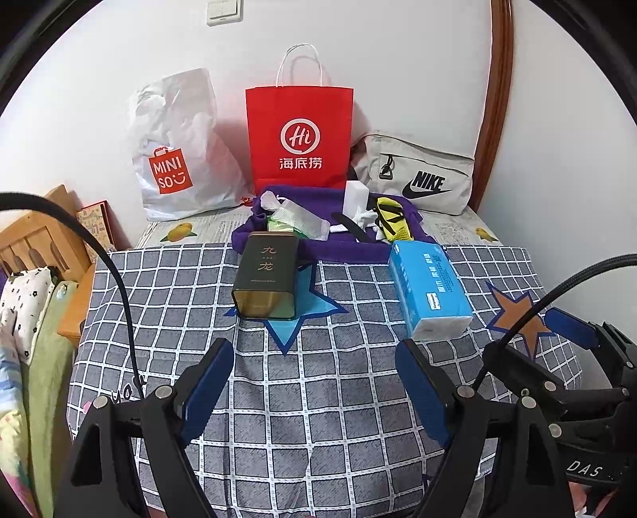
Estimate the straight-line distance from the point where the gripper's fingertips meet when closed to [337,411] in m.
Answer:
0.162

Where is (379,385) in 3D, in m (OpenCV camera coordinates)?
(0.078, 0.130, 0.267)

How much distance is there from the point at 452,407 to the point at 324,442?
0.204 metres

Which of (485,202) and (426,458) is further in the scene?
(485,202)

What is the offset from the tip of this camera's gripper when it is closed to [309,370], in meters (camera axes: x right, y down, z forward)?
(-0.006, 0.075, 0.144)

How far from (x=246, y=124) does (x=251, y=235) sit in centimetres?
37.8

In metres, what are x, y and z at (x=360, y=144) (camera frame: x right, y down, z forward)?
(0.118, -0.338, 0.553)

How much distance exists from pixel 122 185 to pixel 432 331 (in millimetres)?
890

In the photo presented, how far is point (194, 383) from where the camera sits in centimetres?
7.7

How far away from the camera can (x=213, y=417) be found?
0.227 meters

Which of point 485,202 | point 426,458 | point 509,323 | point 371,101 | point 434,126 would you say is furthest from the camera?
point 485,202

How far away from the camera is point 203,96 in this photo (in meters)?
0.330

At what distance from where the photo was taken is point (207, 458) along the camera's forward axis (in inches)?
7.55

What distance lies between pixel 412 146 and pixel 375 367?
0.511 meters

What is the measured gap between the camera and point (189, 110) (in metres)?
0.331

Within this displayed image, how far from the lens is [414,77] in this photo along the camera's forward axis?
0.462 meters

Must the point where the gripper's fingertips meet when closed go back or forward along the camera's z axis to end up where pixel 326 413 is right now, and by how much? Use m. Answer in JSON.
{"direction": "forward", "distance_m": 0.109}

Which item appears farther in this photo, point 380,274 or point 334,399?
point 380,274

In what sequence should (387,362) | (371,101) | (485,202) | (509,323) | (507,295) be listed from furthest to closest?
1. (485,202)
2. (371,101)
3. (507,295)
4. (509,323)
5. (387,362)

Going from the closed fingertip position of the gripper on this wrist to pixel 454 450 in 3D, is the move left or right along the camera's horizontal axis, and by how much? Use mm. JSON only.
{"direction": "right", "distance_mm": 40}

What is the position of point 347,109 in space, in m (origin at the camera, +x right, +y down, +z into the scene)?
(0.071, -0.356, 0.429)

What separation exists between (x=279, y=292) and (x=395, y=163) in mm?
435

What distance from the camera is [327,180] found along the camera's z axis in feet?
1.795

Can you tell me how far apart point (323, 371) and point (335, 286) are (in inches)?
5.52

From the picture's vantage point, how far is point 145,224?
67.6 cm

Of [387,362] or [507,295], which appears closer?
[387,362]

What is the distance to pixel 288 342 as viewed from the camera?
305mm
